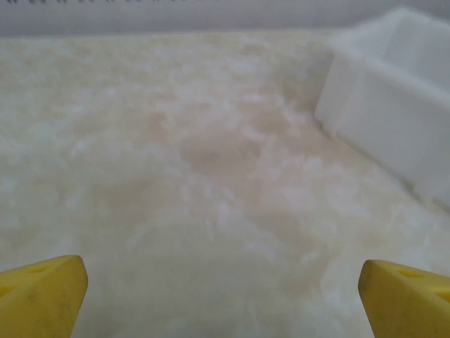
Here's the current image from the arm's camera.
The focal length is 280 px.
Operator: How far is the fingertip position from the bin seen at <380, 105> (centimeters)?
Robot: 18.9 cm
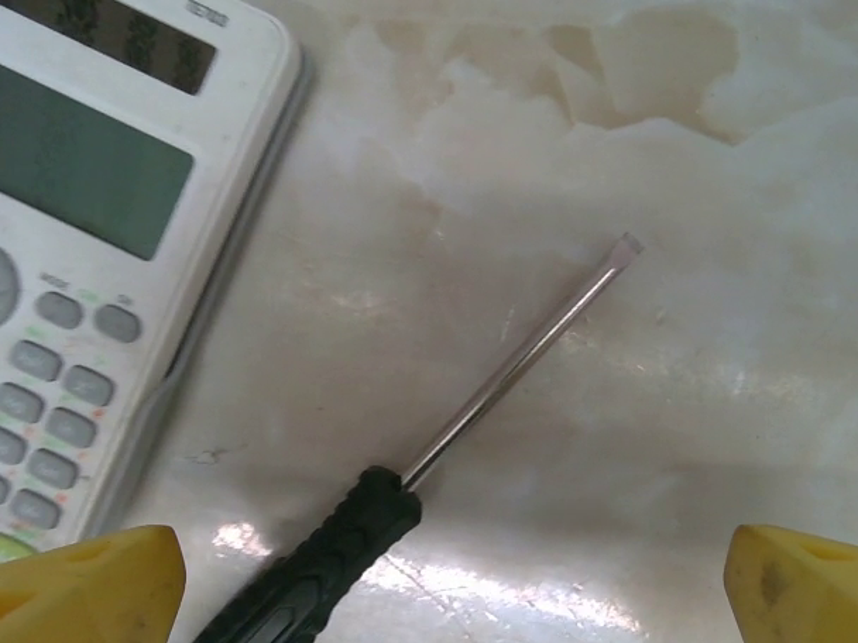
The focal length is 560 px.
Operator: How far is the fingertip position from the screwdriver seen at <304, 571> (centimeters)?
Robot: 3.9 cm
